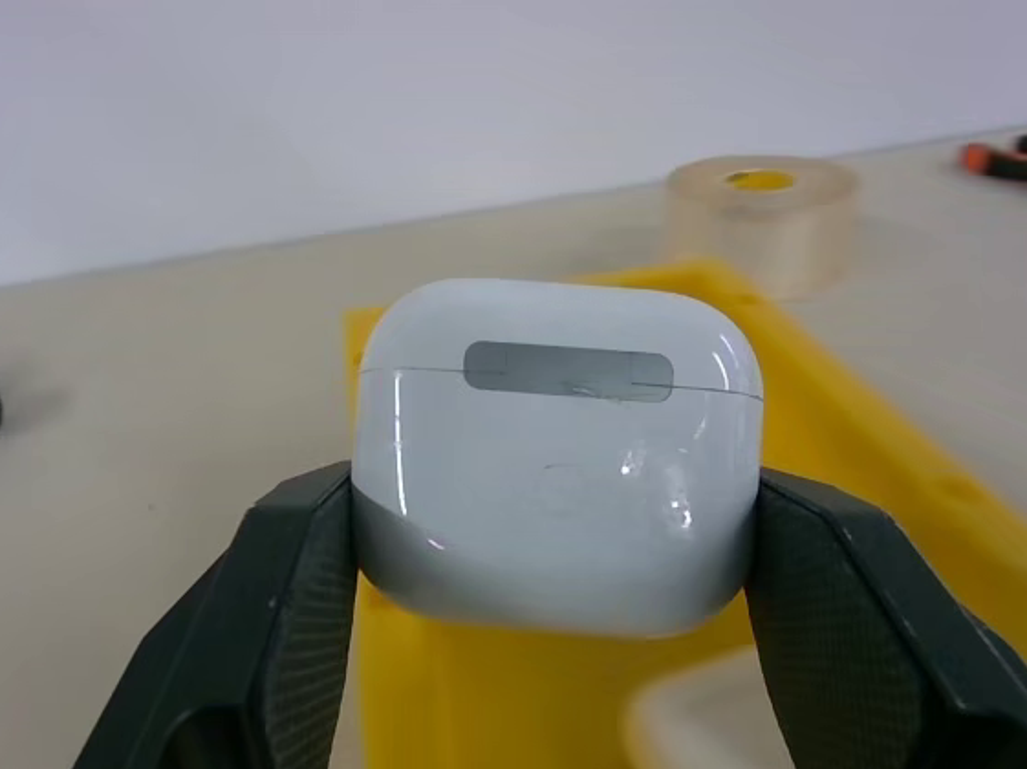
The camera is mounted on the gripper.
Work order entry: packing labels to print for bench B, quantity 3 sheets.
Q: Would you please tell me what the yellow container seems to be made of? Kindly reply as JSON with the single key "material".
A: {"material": "plastic"}
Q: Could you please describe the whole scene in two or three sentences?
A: A gripper with two dark fingers is holding a glossy white rounded case above an open yellow bin on a pale surface. A pale roll of tape stands behind the bin, and part of another white object can be seen inside it. A plain light wall fills the background, and an orange and black item sits near the right edge.
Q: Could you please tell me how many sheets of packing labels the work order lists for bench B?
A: The work order lists 3 sheets of packing labels.
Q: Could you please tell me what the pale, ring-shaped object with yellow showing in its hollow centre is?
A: It is a roll of tape.
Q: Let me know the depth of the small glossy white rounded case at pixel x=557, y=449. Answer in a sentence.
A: The picture puts the small glossy white rounded case at pixel x=557, y=449 at a depth of 3.5 in.
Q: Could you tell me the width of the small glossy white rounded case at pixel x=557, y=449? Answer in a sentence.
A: The span of the small glossy white rounded case at pixel x=557, y=449 from edge to edge is 2.0 in.
